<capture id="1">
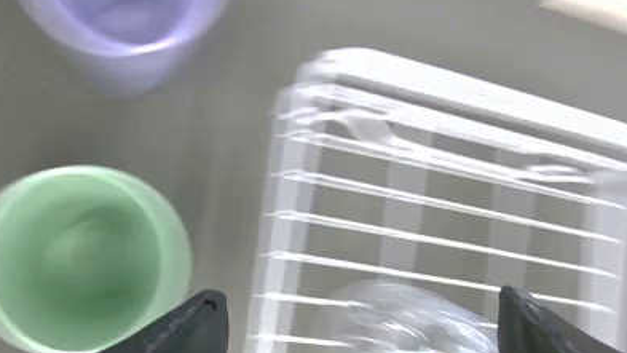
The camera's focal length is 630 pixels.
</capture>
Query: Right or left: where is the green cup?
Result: left
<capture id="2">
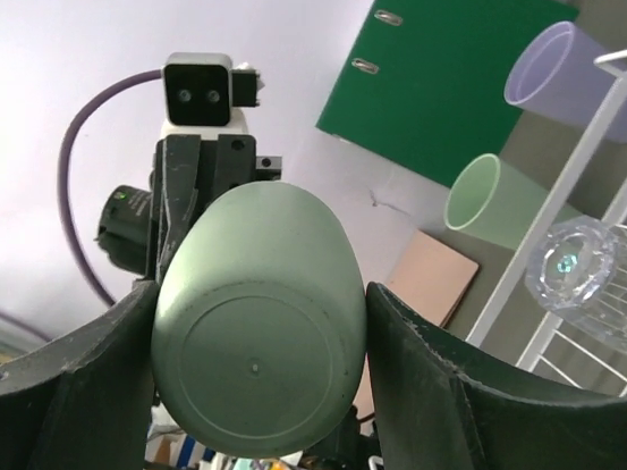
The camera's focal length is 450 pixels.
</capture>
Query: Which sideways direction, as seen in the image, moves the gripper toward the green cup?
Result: right
